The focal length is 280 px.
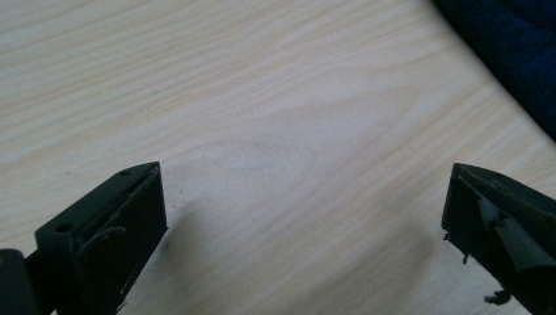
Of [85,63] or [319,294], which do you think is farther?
[85,63]

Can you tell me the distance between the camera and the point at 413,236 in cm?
11.4

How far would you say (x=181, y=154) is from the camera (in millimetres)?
127

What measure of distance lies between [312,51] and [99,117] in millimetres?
112

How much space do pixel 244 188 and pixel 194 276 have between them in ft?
0.13

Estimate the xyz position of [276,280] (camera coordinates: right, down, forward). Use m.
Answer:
(0.000, 0.047, 0.109)

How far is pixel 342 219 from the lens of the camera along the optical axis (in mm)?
119

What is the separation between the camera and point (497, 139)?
135 millimetres

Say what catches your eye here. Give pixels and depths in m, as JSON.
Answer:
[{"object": "knit", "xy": [517, 53], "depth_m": 0.140}]

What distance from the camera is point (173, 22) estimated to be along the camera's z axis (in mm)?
158

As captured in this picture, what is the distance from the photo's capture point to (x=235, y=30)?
6.19 inches

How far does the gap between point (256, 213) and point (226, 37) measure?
9.8cm

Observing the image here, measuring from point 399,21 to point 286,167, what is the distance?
113mm

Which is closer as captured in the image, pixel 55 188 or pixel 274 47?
pixel 55 188

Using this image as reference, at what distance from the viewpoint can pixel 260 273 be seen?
11.0cm

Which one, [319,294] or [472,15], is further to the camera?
[472,15]

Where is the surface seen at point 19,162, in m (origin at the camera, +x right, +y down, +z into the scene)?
(-0.111, 0.002, 0.122)

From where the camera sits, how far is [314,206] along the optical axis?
120 millimetres
